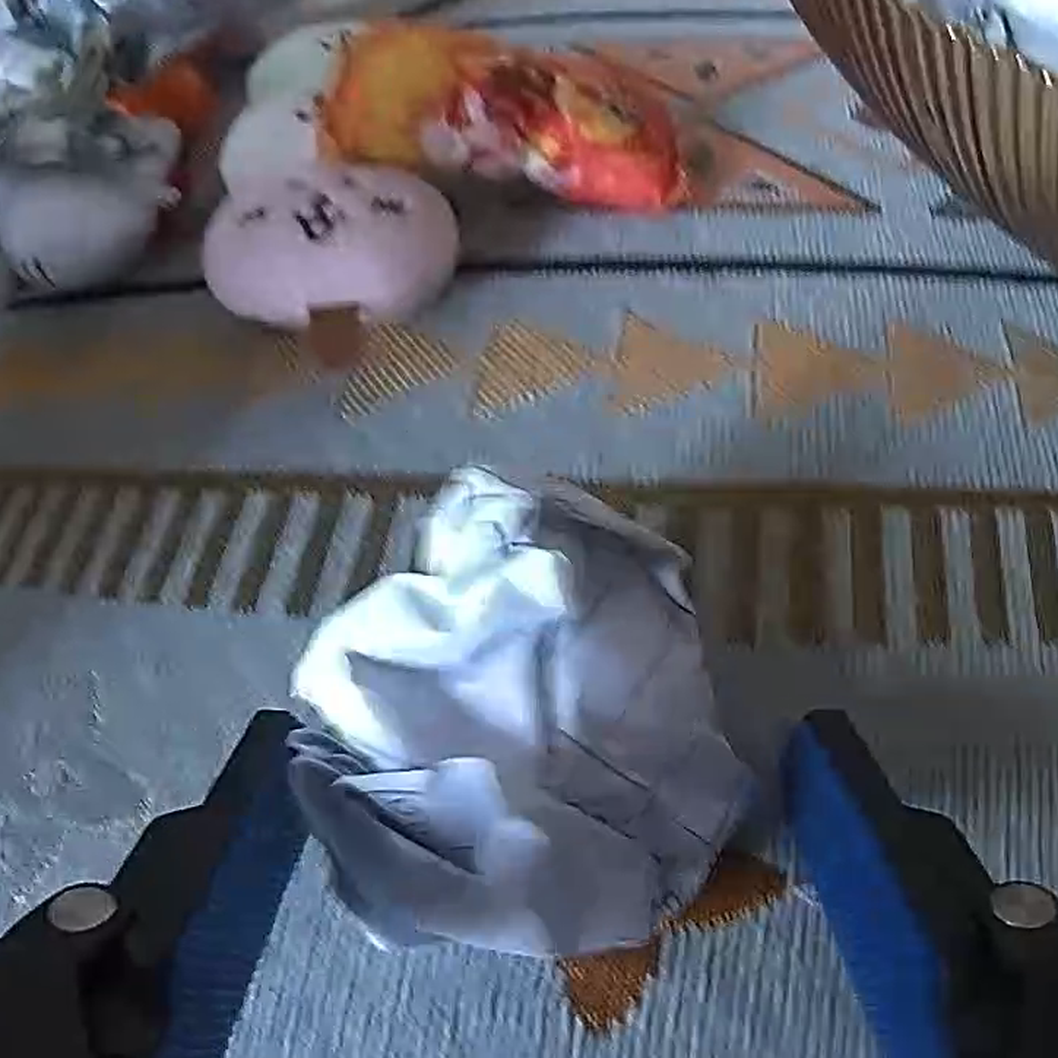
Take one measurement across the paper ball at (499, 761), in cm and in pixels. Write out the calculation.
Actual size ≈ 5.2 cm
Edge pixels: (307, 823), (714, 693)
Apparent size = sqrt((714 - 307)^2 + (823 - 693)^2) = 427 px
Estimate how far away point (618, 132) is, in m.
0.194
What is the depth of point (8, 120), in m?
0.189
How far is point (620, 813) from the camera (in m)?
0.102
